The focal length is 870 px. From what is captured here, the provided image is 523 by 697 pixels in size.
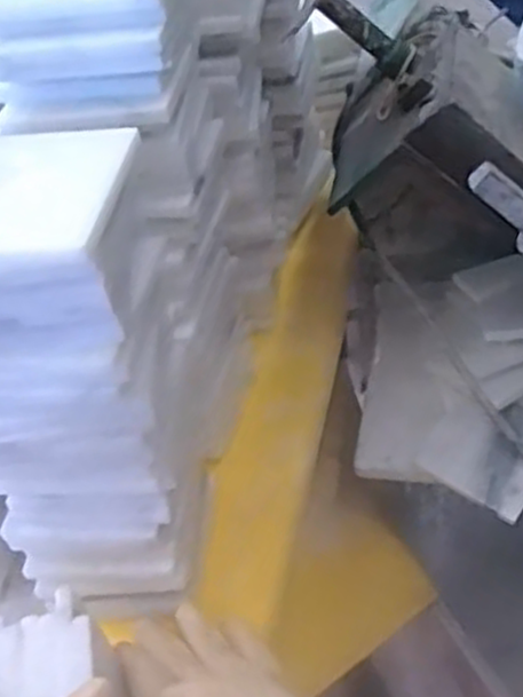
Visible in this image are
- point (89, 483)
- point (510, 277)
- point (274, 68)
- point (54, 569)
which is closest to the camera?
point (89, 483)

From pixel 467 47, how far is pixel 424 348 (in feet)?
0.937

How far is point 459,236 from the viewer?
883mm

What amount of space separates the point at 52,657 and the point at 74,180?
0.270 metres

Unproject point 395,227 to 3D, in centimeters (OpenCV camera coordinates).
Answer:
(13.7, -12.5, 88.2)

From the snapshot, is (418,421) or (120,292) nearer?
(120,292)

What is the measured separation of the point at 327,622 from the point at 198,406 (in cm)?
20.6

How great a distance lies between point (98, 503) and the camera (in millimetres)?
520

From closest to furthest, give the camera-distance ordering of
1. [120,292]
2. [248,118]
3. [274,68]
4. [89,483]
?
[120,292] < [89,483] < [248,118] < [274,68]

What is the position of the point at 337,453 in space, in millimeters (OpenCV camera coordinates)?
(81, 112, 927)

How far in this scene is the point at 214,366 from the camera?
0.659 metres

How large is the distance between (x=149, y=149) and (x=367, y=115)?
0.848 ft

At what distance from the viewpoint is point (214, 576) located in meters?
0.645

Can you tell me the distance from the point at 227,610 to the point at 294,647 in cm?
6.1

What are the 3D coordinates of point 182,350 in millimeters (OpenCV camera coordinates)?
(-51, 1, 570)

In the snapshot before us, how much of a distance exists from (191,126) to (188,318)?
12.8 cm

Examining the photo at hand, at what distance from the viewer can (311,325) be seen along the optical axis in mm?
822

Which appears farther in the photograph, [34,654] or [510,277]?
[510,277]

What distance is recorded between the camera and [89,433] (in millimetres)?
476

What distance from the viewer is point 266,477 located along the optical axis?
689 mm

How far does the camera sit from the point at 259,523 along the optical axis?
67.0 cm

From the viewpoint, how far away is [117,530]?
0.538m

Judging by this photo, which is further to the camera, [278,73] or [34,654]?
[278,73]
